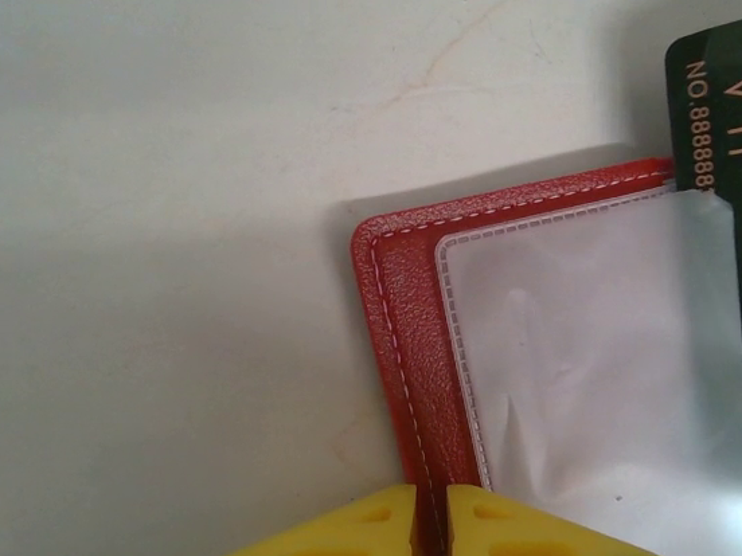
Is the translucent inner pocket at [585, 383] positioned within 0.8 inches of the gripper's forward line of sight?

Nope

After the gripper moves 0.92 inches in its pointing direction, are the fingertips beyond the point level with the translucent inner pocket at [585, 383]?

Yep

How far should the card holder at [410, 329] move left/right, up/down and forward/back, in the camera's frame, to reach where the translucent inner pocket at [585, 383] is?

Right: 1.2 inches; down: 0.4 inches; forward: 0.3 inches

